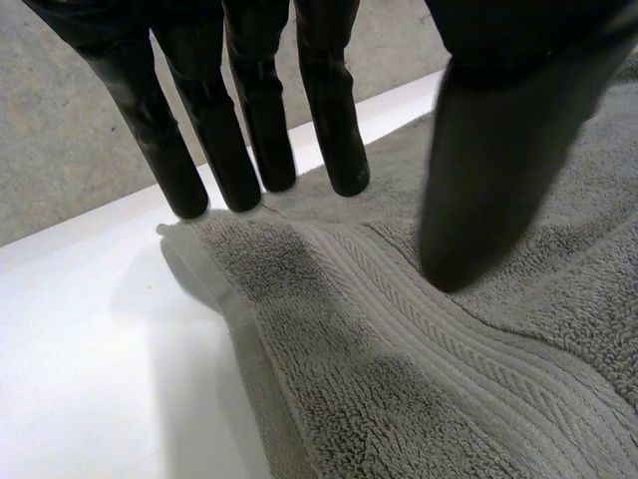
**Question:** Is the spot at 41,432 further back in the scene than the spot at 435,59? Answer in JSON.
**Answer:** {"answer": false}

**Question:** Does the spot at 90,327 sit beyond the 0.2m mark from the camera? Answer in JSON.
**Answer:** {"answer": true}

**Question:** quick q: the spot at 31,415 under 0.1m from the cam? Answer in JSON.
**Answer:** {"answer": false}

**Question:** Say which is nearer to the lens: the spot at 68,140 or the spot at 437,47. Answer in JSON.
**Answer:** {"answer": "spot at 68,140"}

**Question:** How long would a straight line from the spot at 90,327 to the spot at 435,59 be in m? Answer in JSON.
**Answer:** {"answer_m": 0.816}

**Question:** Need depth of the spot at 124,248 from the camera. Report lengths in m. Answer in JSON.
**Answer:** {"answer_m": 0.410}

